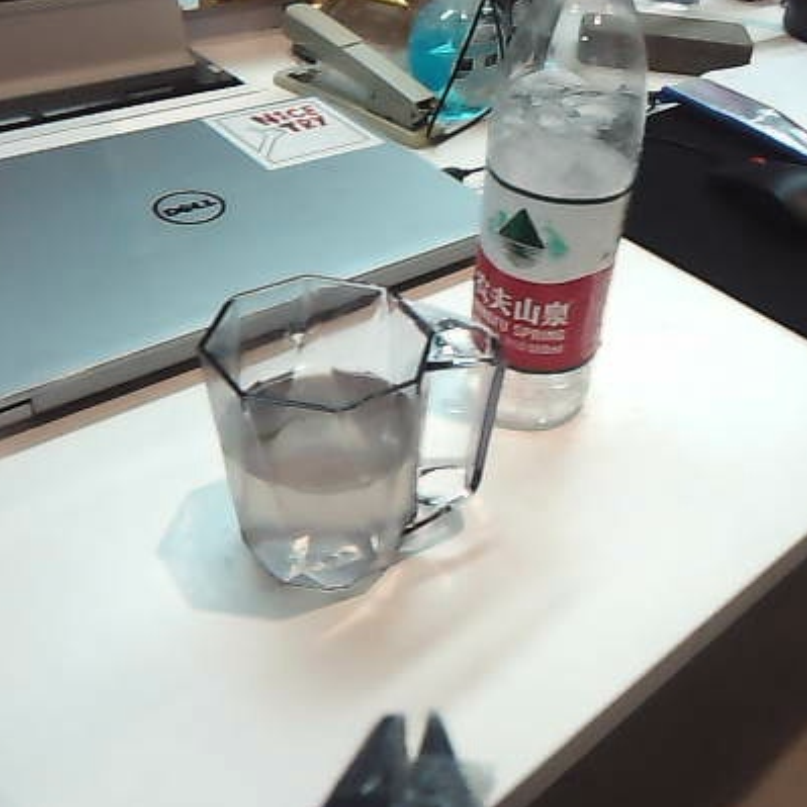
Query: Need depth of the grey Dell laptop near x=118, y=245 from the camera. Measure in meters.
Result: I'd estimate 0.497 meters.
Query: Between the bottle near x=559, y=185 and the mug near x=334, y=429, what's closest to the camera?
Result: Looks like the mug.
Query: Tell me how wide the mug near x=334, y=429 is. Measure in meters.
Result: I'd estimate 0.103 meters.
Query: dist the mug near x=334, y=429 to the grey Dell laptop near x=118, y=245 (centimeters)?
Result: Just about 26.4 centimeters.
